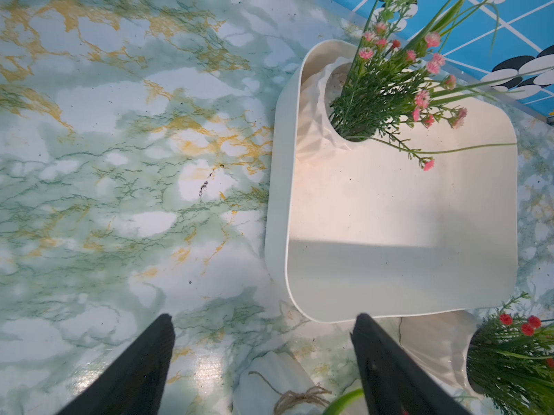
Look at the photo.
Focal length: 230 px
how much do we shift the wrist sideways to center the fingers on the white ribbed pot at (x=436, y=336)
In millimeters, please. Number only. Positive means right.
229
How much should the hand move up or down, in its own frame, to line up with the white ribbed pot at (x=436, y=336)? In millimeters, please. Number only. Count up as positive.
-201
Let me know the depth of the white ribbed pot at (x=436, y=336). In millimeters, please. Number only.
301
